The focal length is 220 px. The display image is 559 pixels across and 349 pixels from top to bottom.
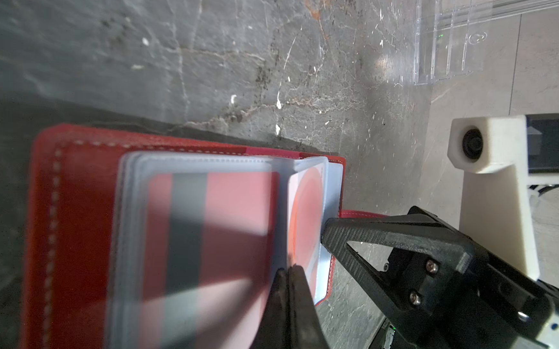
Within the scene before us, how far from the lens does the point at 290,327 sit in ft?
0.23

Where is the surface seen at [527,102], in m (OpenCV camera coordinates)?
(0.642, -0.175, 0.514)

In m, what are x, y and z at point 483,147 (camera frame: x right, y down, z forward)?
(0.117, -0.015, 0.116)

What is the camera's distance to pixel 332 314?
0.20 meters

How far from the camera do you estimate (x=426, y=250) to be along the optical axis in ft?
0.41

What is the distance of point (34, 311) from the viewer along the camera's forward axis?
0.175 feet

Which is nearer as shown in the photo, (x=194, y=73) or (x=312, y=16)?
(x=194, y=73)

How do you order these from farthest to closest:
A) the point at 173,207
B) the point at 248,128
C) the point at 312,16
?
the point at 312,16 → the point at 248,128 → the point at 173,207

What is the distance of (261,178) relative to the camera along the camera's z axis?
9.4 cm

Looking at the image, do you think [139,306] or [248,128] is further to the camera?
[248,128]

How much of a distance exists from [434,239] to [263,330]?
0.11 meters

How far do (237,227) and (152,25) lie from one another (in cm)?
6.9

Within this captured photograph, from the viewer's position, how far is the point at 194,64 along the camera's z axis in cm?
7.5

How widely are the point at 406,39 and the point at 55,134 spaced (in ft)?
1.25

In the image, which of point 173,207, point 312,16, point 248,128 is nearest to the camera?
point 173,207

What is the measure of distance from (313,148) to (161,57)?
3.77 inches

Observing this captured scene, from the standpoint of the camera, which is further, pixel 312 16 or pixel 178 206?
pixel 312 16

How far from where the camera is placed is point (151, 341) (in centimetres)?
7.1

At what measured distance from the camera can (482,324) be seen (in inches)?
4.38

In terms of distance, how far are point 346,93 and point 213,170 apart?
0.13m

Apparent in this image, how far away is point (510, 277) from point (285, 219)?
127 mm

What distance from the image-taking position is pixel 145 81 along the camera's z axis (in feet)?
0.21

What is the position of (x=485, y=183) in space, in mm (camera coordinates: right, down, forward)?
(131, 5, 130)
